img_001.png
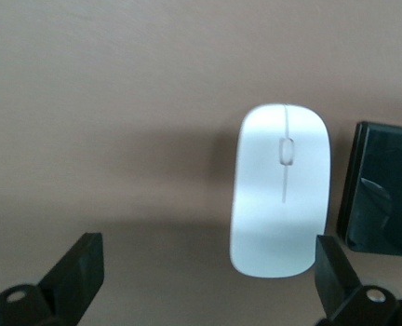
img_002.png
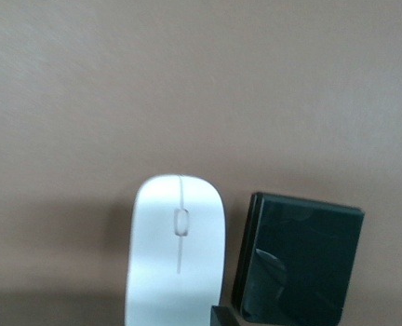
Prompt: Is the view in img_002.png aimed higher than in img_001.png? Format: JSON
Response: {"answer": "yes"}

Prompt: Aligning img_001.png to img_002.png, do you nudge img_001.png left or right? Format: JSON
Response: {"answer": "left"}

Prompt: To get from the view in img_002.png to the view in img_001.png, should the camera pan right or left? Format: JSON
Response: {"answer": "left"}

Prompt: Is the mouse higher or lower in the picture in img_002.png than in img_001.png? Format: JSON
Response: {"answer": "lower"}

